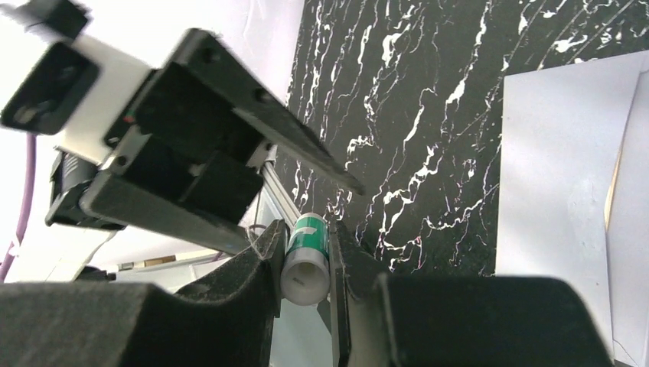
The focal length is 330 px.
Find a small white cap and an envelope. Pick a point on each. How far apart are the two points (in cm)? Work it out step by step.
Small white cap: at (304, 271), depth ≈ 13.6 cm
Envelope: at (569, 103), depth ≈ 25.5 cm
Difference across the image ≈ 22.2 cm
Depth difference = 25.5 − 13.6 = 11.9 cm
Total distance = √(difference across the image² + depth difference²) = √(22.2² + 11.9²) = 25.2 cm
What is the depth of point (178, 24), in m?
0.563
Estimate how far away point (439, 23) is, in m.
0.352
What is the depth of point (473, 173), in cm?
33.4
